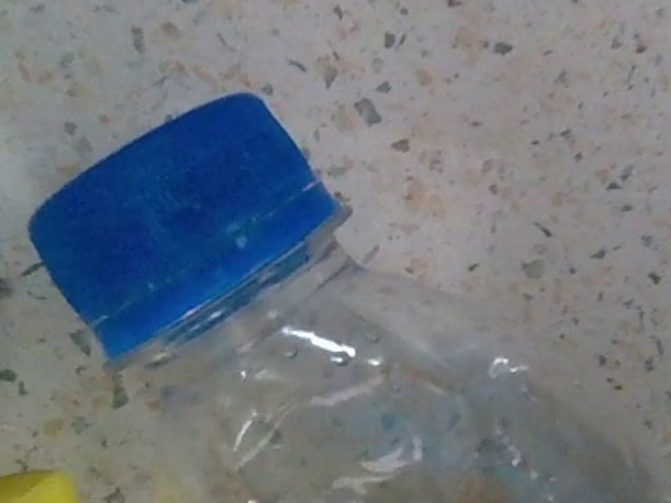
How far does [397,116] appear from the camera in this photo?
0.119m

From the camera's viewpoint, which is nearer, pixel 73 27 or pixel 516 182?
pixel 73 27

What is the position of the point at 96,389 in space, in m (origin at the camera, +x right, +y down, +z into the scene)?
(-0.033, 0.019, 0.105)

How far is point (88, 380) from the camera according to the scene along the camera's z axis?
0.105 meters

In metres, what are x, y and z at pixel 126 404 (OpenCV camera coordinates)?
(-0.029, 0.022, 0.106)

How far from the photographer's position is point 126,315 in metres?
0.083

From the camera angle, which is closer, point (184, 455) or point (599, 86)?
point (184, 455)

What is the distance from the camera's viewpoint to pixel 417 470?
0.116m

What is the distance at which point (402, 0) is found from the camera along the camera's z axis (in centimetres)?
11.9

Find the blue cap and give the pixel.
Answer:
(180, 247)

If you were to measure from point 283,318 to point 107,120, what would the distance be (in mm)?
38

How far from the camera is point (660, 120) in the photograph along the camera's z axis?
0.135m

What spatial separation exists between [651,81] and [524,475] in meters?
0.078

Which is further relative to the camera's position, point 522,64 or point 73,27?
point 522,64

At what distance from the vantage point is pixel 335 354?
11.4cm

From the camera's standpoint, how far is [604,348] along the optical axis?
13.0 centimetres

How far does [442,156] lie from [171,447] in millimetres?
62
